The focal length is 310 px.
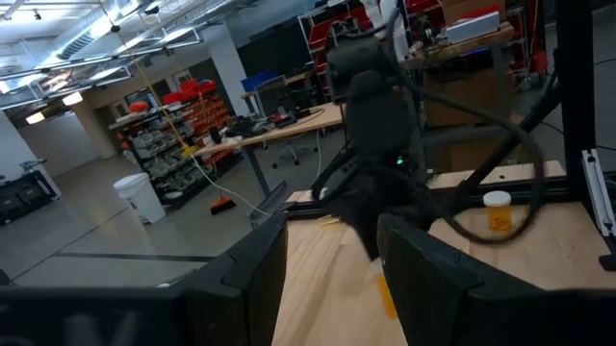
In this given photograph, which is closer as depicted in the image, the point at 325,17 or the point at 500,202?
the point at 500,202

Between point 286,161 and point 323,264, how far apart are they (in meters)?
3.481

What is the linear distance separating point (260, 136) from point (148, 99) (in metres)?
2.304

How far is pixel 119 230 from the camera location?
12.984 ft

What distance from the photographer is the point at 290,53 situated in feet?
15.288

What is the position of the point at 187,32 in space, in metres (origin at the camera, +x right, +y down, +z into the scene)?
(-2.124, -2.487, 5.347)

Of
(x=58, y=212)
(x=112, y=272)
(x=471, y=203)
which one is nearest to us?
(x=471, y=203)

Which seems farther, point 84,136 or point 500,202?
point 84,136

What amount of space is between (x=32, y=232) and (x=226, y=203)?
3.694 meters

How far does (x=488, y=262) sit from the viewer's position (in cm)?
54.4

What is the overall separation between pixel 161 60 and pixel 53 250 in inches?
132.18

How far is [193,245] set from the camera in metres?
2.909

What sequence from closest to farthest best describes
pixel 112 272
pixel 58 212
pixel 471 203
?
pixel 471 203 < pixel 112 272 < pixel 58 212

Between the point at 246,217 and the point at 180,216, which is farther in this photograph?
the point at 180,216

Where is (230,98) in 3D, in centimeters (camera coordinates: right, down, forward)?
(-135.9, -132.3, 532.1)

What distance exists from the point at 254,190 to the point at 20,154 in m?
4.380

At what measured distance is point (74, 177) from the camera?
5.466 m

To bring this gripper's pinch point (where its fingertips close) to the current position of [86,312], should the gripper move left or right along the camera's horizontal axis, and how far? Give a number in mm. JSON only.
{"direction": "left", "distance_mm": 35}

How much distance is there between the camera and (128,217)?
4.319 meters

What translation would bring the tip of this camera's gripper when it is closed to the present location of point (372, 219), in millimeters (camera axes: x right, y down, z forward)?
(61, 31, 244)

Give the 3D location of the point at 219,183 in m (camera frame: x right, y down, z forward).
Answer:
(-1.271, 0.104, 4.396)

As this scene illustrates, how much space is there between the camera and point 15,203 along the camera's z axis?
507.0 centimetres

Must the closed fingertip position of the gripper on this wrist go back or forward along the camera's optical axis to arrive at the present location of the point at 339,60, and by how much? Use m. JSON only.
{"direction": "forward", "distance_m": 0.241}

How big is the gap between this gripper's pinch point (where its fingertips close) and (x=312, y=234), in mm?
725

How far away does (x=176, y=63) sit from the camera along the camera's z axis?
5.365m

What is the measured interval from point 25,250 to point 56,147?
6.336 ft

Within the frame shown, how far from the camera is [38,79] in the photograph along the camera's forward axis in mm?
5132
